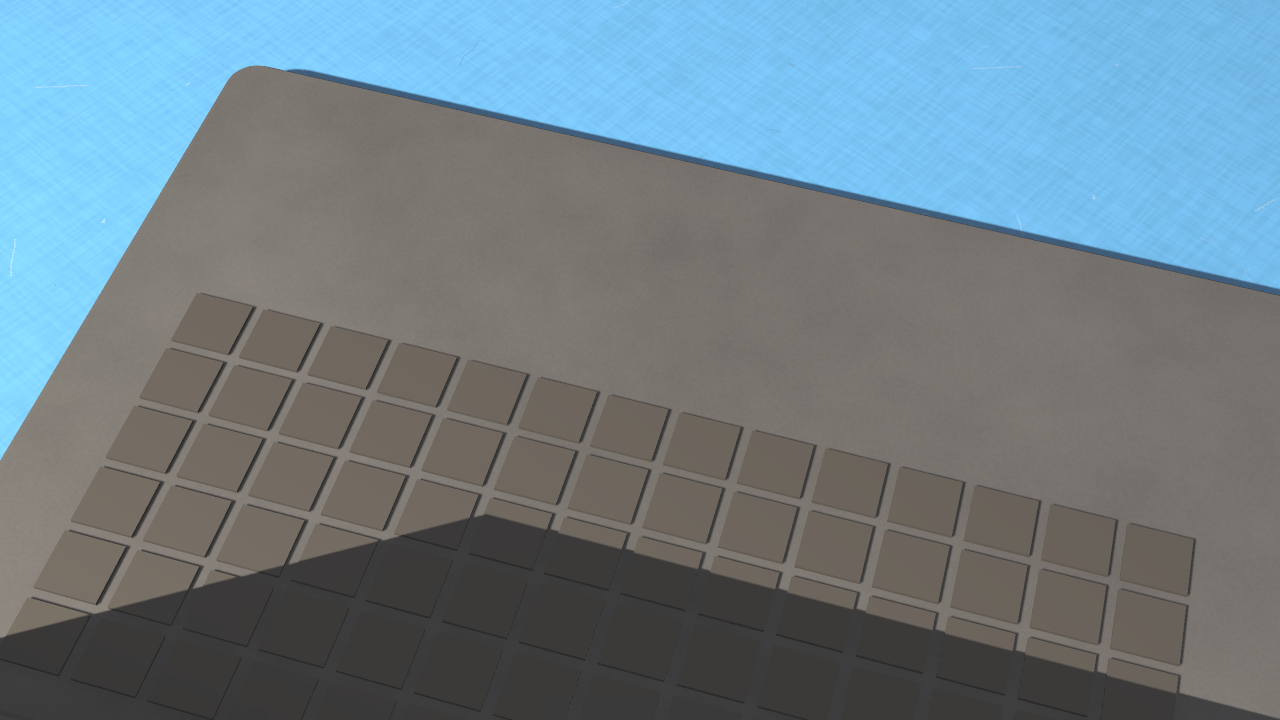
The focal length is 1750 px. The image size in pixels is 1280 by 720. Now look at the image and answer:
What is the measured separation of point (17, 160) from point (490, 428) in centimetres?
17.4

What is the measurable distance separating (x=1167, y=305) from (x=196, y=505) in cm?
25.9

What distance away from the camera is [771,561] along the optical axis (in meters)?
0.421

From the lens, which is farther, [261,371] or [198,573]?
[261,371]

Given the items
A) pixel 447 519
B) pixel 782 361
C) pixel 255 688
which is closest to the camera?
pixel 255 688

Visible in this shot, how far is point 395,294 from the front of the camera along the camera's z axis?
0.466 meters

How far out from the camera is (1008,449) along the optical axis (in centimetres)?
44.2

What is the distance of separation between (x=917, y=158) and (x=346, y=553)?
0.688 ft

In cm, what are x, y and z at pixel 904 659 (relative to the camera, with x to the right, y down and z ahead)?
(6.1, 7.0, 40.5)

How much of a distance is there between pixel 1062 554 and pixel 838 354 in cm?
7.8

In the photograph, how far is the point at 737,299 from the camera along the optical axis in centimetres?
46.8

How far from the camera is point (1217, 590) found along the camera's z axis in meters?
0.419

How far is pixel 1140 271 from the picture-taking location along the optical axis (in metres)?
0.477

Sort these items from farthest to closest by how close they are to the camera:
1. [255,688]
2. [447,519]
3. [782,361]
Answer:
1. [782,361]
2. [447,519]
3. [255,688]

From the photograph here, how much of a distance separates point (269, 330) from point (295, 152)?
0.064m

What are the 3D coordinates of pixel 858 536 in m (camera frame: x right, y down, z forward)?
(0.053, 0.043, 0.425)

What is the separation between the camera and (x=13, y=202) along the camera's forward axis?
0.498 metres

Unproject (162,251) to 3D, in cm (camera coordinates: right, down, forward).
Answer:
(-12.9, -2.9, 47.3)

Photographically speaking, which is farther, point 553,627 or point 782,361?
point 782,361

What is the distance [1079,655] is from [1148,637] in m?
0.018

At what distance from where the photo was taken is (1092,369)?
45.7 centimetres

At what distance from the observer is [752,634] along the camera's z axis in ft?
1.343

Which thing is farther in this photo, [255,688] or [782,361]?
[782,361]
